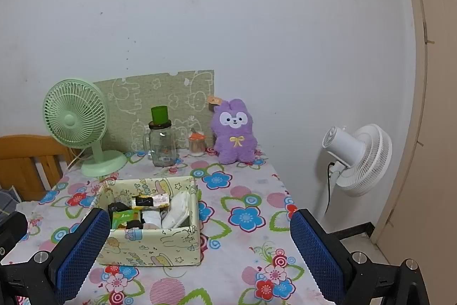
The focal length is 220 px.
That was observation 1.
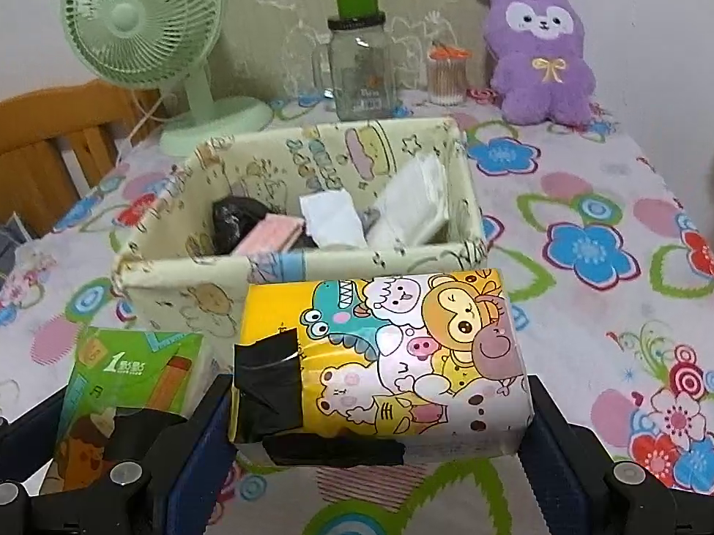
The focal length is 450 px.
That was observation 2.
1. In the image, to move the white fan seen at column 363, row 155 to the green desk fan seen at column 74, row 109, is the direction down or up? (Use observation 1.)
up
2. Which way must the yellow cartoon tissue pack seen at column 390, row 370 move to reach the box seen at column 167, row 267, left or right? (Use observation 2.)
left
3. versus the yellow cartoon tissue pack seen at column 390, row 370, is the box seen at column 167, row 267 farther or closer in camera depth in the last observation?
farther
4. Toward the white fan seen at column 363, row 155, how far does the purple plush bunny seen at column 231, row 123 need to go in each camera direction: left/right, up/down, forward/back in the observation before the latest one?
right 481 mm; down 104 mm; back 68 mm
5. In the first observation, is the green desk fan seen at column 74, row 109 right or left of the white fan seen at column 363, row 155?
left
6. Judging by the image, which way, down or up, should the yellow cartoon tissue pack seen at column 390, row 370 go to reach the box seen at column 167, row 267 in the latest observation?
up
